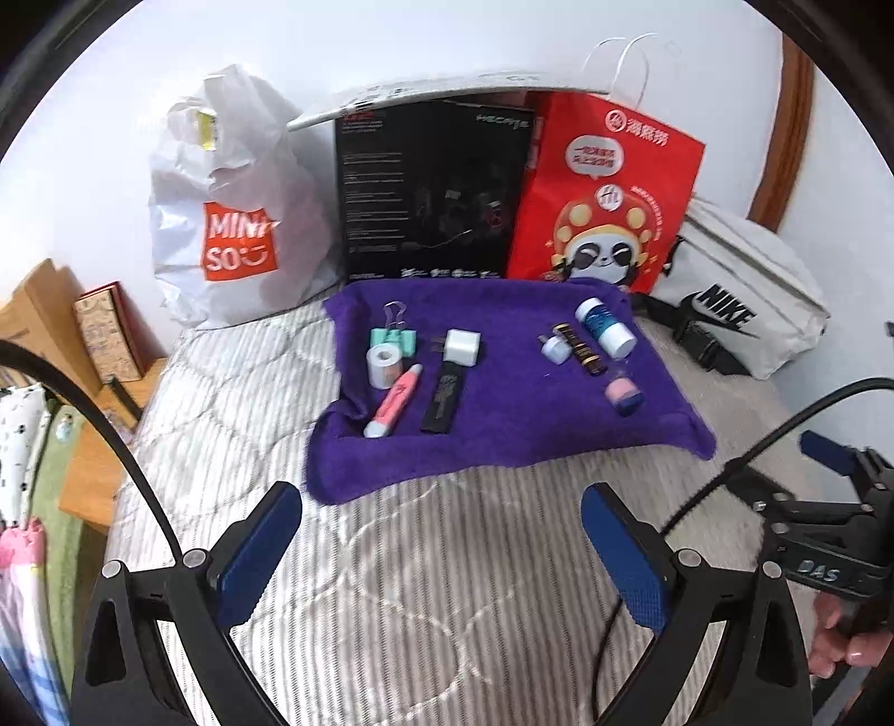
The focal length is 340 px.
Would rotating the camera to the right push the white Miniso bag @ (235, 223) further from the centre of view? yes
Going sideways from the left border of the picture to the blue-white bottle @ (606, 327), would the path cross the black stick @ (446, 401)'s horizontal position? yes
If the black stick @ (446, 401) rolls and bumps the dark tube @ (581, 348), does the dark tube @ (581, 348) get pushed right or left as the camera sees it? right
